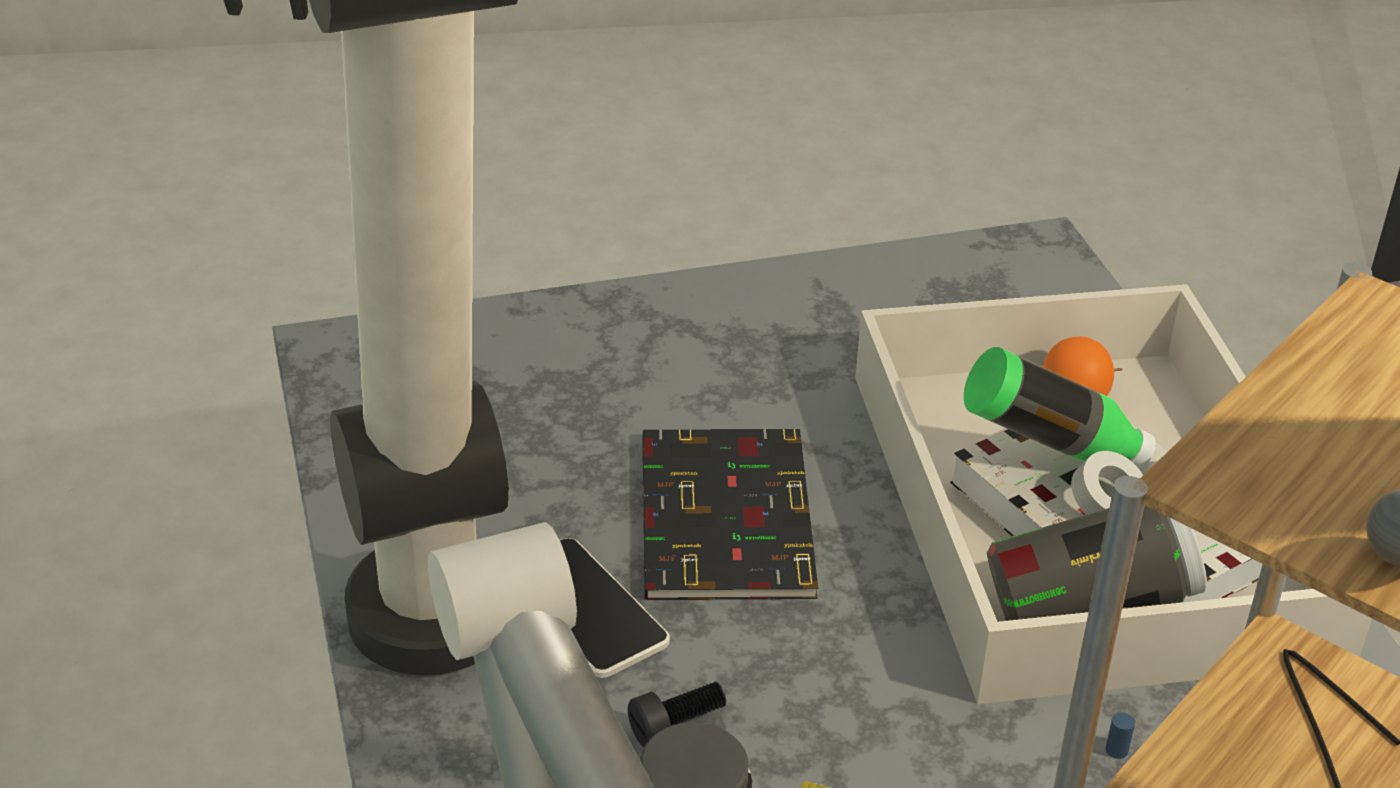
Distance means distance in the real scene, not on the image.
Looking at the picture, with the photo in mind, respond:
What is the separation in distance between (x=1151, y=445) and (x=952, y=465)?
6.67 inches

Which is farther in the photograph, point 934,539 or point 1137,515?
point 934,539

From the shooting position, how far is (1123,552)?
890 mm

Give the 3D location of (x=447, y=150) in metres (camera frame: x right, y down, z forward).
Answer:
(-0.148, -0.143, 1.145)

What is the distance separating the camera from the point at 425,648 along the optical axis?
4.693 feet

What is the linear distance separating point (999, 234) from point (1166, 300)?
0.244m

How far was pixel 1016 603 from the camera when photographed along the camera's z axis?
56.15 inches

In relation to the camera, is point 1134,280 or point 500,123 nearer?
point 1134,280

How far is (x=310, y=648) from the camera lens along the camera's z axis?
2.556m

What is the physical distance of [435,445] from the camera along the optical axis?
4.389 feet

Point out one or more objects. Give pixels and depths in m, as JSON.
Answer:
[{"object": "book", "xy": [726, 515], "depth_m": 1.584}, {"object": "cap", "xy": [1120, 735], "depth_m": 1.387}]

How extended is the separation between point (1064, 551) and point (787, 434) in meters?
0.316

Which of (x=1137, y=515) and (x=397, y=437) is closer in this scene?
(x=1137, y=515)

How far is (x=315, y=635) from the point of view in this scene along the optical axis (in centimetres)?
257.5

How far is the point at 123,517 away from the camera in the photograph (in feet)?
9.026

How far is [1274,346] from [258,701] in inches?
66.53

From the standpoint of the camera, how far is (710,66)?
3.832 m

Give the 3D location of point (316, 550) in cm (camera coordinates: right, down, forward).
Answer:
(-30.7, 12.5, 155.7)
